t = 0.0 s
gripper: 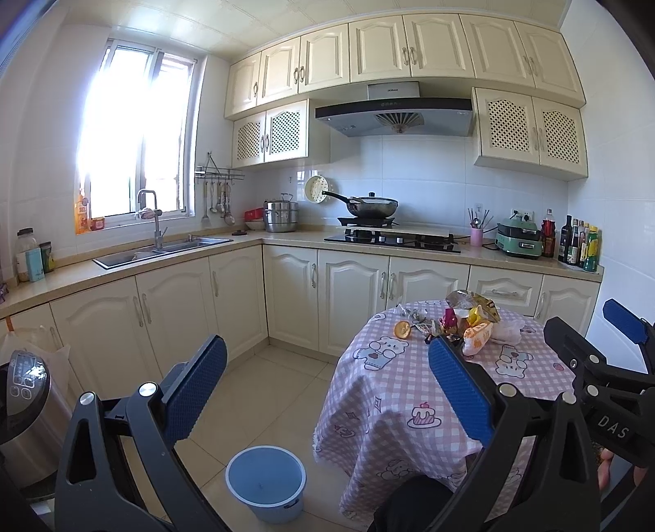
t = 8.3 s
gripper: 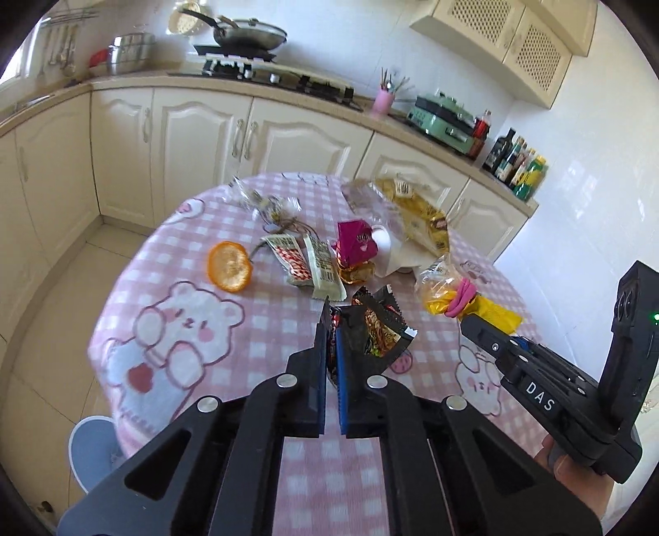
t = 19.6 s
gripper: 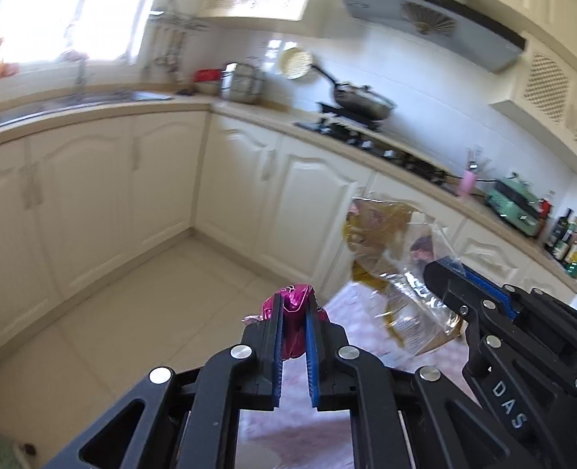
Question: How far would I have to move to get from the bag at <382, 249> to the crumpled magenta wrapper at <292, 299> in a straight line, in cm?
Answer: 8 centimetres.

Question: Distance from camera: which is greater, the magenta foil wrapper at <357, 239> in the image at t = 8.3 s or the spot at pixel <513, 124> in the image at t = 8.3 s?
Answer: The spot at pixel <513, 124> in the image at t = 8.3 s.

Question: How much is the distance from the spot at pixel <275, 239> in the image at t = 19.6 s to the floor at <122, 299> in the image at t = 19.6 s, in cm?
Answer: 79 centimetres.

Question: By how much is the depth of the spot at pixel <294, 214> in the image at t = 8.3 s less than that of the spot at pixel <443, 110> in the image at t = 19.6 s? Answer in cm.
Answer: 88 centimetres.

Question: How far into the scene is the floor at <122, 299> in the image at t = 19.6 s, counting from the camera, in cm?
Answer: 98 centimetres.

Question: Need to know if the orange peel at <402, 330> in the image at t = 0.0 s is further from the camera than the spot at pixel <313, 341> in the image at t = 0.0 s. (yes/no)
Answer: No.

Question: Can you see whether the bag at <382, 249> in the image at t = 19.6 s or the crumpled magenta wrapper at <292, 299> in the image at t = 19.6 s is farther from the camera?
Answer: The bag.

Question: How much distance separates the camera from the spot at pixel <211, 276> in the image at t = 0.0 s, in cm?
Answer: 124 centimetres.

